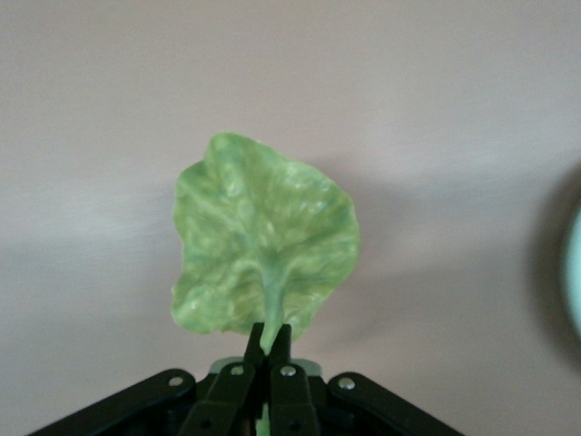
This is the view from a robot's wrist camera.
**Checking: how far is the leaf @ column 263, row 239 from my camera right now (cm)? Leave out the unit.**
15.0

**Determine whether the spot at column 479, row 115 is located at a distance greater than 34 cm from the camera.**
No.

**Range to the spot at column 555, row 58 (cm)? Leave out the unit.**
25.2

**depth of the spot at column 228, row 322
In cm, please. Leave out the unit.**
15.4

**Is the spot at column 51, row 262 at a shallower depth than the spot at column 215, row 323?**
No.

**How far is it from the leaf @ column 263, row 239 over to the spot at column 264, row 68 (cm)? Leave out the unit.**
15.1

